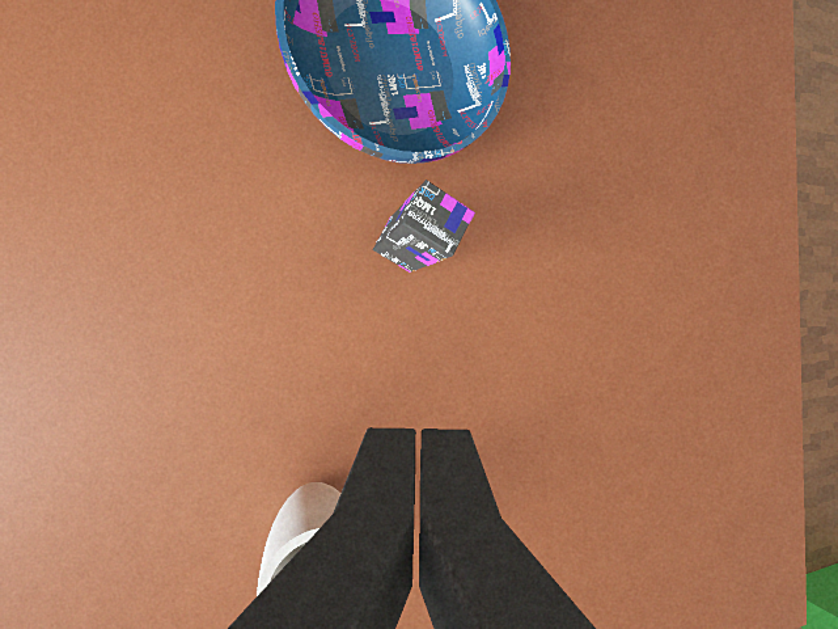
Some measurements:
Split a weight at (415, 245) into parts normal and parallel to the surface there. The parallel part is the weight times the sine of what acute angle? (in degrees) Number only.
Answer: 90
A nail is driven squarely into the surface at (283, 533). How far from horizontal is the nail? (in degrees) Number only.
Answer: 1
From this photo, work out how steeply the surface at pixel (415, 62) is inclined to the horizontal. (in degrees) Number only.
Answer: 0
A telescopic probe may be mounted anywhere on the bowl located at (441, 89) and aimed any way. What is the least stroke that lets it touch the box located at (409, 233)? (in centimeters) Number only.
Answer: 2.7
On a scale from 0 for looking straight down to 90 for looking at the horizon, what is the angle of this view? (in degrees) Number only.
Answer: 18
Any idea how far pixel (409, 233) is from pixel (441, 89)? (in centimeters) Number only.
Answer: 14.2
